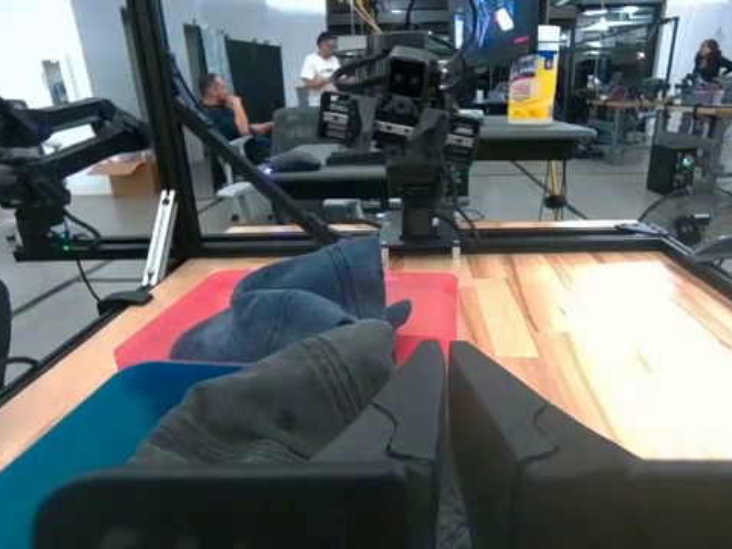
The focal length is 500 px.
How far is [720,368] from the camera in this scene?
0.427 m

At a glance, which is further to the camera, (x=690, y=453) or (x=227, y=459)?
(x=690, y=453)

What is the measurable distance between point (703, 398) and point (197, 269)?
0.649 m

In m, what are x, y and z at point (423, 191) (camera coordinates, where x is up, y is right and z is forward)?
(0.123, 0.086, 0.732)

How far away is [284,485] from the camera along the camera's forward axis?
0.113ft

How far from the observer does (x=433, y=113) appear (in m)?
0.527

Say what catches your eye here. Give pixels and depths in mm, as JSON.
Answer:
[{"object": "grey hat", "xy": [282, 404], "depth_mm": 245}]

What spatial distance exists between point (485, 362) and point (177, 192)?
75.0 cm

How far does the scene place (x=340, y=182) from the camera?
1.085 metres

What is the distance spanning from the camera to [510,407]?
0.235 feet

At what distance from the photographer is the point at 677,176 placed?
12.074 ft

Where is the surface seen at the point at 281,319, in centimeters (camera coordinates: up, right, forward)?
(-3.2, -5.9, 35.4)

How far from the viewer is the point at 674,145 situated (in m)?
3.737

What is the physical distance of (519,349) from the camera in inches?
18.88

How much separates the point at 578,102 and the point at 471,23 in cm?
432.0

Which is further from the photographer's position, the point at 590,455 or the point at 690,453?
the point at 690,453

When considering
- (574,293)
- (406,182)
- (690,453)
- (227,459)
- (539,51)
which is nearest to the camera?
(227,459)

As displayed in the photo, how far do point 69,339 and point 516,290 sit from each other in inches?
20.32
